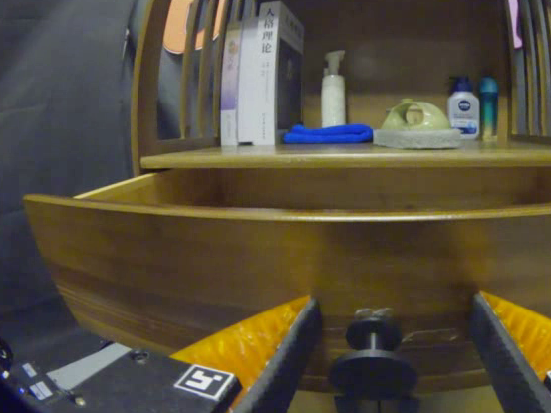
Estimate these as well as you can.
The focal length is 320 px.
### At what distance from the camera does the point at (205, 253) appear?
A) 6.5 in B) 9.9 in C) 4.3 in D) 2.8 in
A

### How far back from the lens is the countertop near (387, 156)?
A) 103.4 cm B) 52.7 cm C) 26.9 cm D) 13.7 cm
C

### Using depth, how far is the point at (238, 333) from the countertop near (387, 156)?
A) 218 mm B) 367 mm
A

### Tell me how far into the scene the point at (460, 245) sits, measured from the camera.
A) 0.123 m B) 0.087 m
A

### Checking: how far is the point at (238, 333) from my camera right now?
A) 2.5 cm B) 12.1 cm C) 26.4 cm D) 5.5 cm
B

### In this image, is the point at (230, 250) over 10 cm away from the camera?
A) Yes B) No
A

